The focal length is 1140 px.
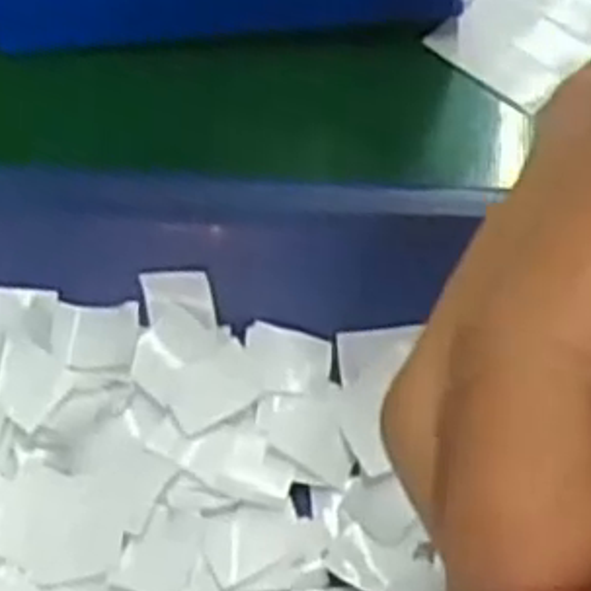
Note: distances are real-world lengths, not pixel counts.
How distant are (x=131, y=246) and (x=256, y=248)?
28 millimetres

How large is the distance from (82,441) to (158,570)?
35 millimetres

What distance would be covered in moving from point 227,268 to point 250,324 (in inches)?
0.56

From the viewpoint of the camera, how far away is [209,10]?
0.30m

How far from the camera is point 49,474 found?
249mm

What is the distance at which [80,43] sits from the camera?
0.32m

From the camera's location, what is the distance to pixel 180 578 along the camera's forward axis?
0.765 ft

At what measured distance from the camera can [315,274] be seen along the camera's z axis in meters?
0.26

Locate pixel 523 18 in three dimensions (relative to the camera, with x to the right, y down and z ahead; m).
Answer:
(0.064, -0.078, 0.312)

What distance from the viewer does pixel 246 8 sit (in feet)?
1.00

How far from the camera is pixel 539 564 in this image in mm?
108

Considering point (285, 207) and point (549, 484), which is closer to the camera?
point (549, 484)

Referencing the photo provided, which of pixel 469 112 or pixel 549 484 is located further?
pixel 469 112

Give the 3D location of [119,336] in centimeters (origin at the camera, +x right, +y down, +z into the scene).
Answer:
(-3.9, 0.9, 26.0)

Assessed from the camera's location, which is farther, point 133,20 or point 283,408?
point 133,20

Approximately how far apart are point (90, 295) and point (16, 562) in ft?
0.19

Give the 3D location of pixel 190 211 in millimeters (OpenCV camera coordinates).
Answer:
(-23, -19, 252)

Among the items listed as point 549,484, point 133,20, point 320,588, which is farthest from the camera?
point 133,20

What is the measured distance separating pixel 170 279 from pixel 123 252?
12 millimetres

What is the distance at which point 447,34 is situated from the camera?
0.31 meters

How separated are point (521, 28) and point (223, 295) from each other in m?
0.12

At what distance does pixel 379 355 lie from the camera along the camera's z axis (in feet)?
0.84

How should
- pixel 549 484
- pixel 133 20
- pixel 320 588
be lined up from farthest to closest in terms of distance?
pixel 133 20 → pixel 320 588 → pixel 549 484
